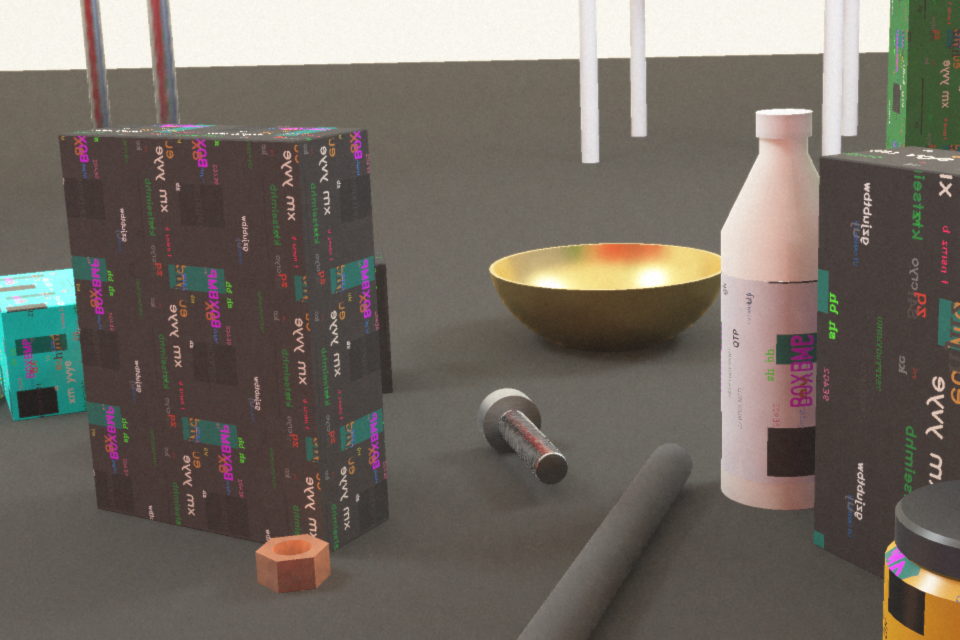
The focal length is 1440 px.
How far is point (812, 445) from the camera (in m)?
0.79
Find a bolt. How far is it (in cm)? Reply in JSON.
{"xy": [518, 431], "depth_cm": 87.0}
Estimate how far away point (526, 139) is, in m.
2.70
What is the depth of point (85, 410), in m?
1.04
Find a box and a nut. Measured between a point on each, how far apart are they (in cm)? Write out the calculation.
Box: at (230, 326), depth ≈ 75.8 cm
Nut: at (293, 563), depth ≈ 71.3 cm
Difference across the image ≈ 12.3 cm
Depth difference = 75.8 - 71.3 = 4.5 cm
Distance = sqrt(difference across the image^2 + depth difference^2) = sqrt(12.3^2 + 4.5^2) = 13.1 cm
